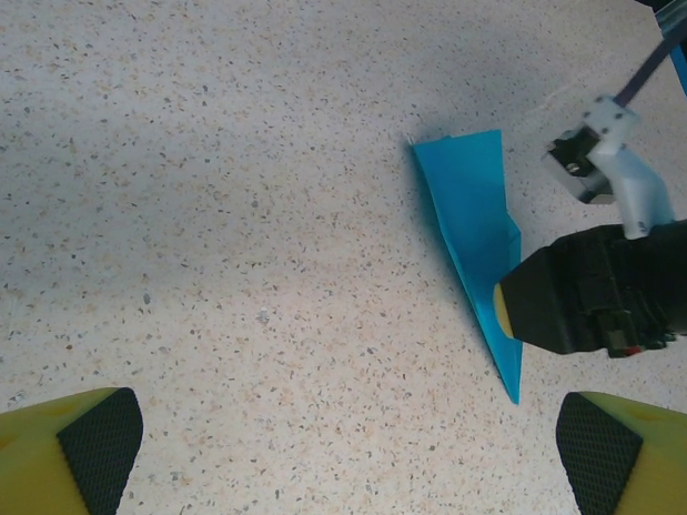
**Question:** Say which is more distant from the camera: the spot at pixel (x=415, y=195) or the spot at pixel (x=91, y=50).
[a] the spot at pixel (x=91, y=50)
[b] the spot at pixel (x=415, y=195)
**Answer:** [b] the spot at pixel (x=415, y=195)

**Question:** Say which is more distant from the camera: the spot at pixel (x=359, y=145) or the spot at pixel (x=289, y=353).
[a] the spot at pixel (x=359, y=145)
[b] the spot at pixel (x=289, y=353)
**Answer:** [a] the spot at pixel (x=359, y=145)

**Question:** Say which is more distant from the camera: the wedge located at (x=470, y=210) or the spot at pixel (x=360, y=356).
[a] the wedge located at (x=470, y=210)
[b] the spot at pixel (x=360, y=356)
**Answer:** [a] the wedge located at (x=470, y=210)

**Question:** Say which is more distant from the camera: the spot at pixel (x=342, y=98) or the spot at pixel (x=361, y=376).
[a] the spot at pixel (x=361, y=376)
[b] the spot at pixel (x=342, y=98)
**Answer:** [b] the spot at pixel (x=342, y=98)

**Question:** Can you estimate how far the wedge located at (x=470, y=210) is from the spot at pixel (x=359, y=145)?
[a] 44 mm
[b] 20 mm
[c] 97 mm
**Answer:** [c] 97 mm

